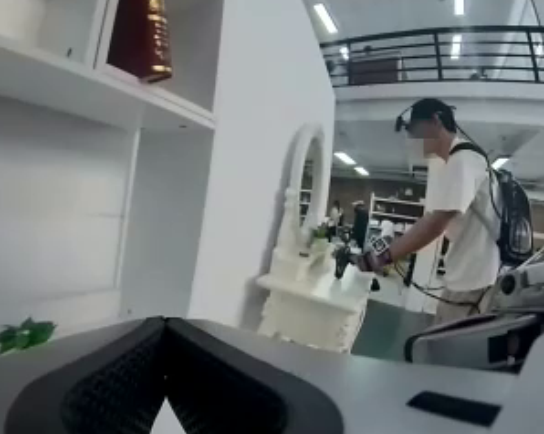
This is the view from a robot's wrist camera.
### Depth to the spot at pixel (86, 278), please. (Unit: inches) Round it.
It's 23 in away.

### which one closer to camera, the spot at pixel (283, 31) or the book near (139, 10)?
I'd say the book near (139, 10).

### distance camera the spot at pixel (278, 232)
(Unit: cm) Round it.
Its depth is about 152 cm.

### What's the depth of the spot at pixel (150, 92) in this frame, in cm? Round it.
Roughly 36 cm.

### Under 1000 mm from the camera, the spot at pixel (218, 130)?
yep

